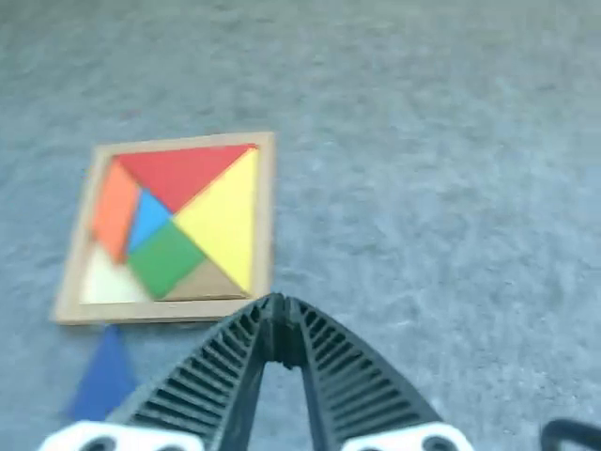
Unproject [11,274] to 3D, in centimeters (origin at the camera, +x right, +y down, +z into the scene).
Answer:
(-18.3, 3.0, 25.9)

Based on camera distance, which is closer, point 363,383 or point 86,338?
point 363,383

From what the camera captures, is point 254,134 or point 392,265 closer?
point 392,265

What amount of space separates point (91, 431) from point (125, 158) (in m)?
0.23

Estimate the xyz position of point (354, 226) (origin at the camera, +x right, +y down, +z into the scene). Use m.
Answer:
(0.025, 0.001, 0.244)

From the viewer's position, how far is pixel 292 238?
0.25 metres

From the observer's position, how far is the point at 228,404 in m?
0.09

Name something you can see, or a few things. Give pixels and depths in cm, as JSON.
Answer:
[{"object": "dark blue triangle", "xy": [101, 377], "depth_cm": 21.5}]

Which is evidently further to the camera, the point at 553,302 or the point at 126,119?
the point at 126,119

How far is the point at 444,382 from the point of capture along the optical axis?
0.20 m

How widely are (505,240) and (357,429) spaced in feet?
0.59

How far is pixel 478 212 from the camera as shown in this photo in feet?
0.78

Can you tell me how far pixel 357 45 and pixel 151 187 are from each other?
17.7 cm

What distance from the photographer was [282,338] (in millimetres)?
115

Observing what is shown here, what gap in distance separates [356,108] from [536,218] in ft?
0.42

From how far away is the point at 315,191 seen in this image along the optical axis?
0.26 m

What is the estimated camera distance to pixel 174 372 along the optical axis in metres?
0.09

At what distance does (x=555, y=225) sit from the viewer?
22.8 centimetres
